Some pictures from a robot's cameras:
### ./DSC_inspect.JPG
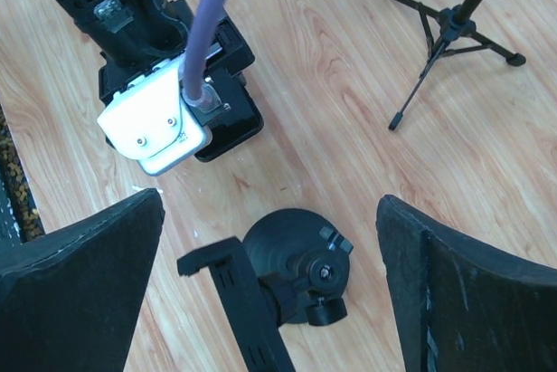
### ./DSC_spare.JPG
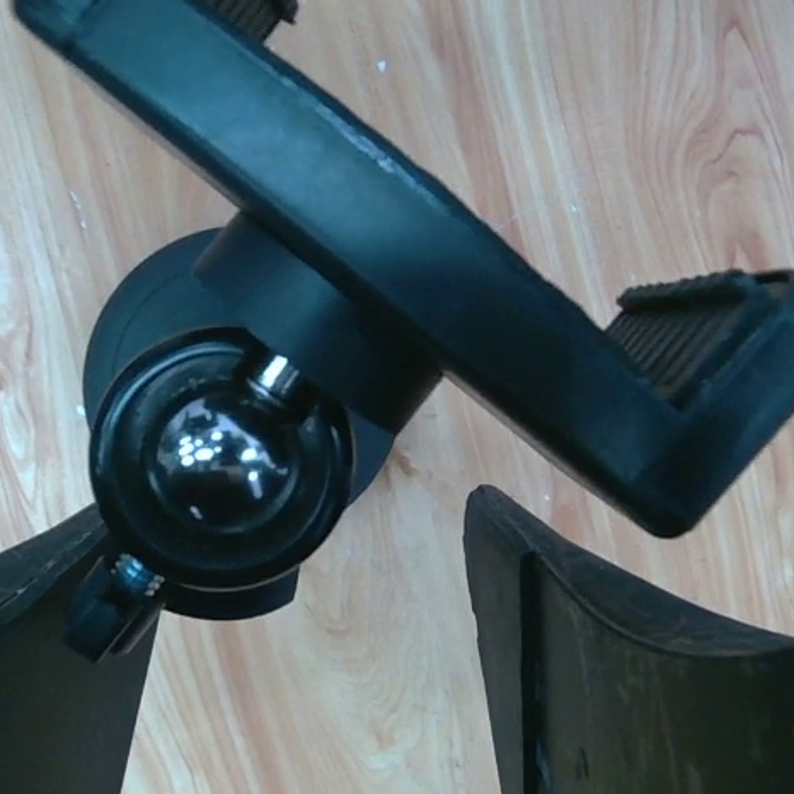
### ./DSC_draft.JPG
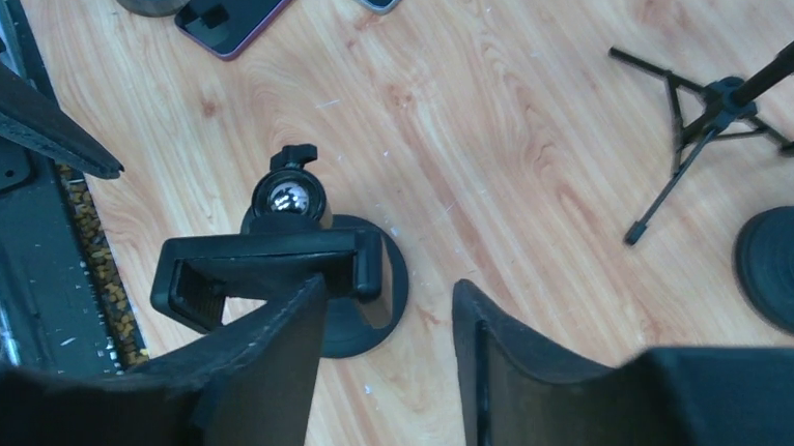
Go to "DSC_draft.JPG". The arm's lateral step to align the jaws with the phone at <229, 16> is 159 mm to the left.
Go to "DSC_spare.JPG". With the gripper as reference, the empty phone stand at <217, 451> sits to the left.
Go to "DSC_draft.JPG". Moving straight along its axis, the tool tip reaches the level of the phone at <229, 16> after 334 mm.
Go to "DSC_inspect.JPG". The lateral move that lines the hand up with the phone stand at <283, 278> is 6 mm to the right.
